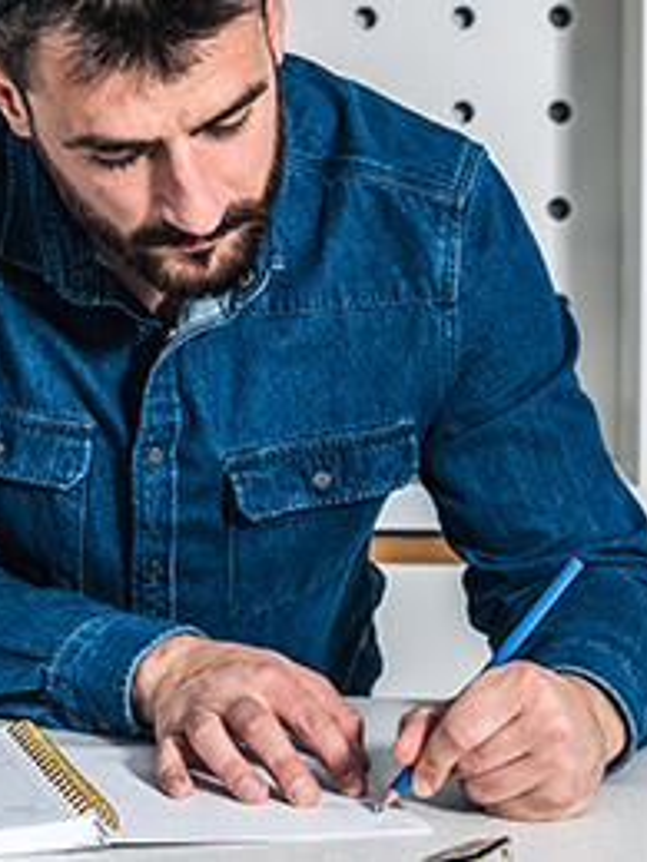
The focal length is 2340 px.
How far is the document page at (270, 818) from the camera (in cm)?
111.6
